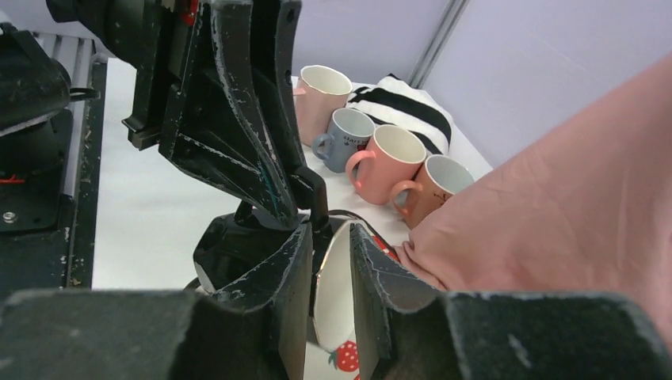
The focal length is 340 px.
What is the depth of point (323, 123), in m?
0.529
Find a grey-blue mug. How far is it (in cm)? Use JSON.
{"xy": [337, 144], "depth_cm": 50.4}
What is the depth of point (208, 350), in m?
0.036
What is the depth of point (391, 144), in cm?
50.9
